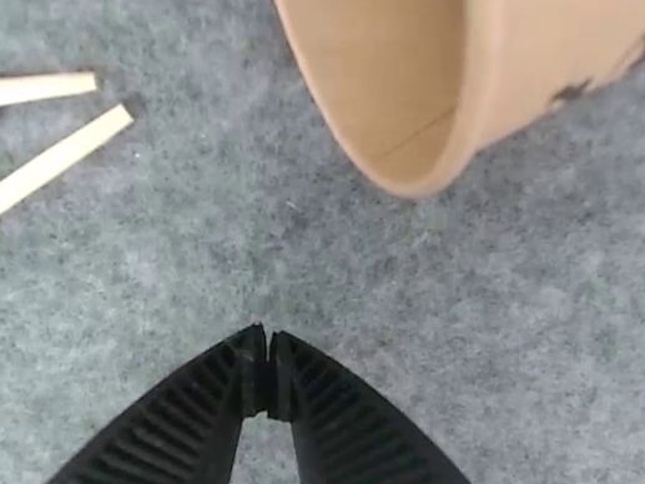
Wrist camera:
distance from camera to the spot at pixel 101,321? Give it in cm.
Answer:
12.7 centimeters
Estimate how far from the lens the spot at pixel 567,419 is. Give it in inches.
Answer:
5.5 inches
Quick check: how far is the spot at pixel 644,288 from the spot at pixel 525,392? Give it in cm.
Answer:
3.7 centimeters
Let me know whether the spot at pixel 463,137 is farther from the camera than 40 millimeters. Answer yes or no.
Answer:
yes
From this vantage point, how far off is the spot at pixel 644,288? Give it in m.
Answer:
0.136 meters
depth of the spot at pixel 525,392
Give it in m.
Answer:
0.138 meters
